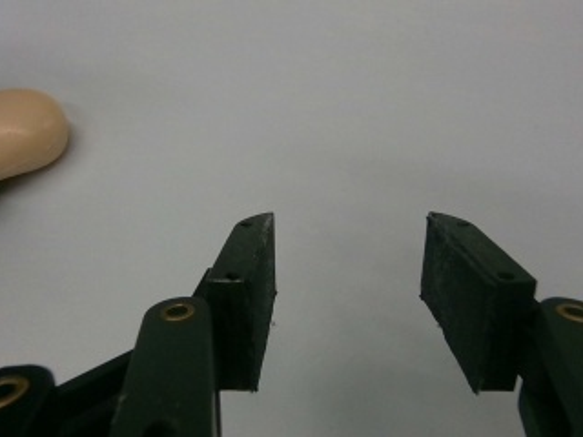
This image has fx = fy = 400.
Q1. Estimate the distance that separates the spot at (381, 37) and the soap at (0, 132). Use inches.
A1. 8.0

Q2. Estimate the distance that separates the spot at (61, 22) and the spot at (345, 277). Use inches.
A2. 11.0

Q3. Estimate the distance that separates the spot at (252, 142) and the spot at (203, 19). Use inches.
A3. 5.1

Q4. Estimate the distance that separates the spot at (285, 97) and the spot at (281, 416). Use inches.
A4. 6.1

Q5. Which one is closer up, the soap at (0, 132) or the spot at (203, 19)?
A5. soap at (0, 132)

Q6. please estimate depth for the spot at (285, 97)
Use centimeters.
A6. 21.2

